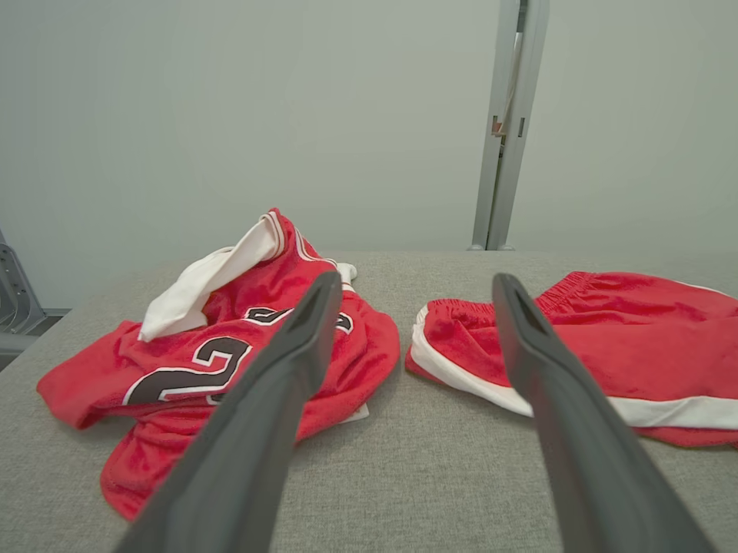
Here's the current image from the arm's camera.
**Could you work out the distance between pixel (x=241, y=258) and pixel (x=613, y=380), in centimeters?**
27.7 cm

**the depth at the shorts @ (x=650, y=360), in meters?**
0.235 m

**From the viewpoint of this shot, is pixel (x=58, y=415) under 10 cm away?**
no

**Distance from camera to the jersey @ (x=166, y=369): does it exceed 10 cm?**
yes

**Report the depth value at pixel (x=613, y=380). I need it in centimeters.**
22.5 cm

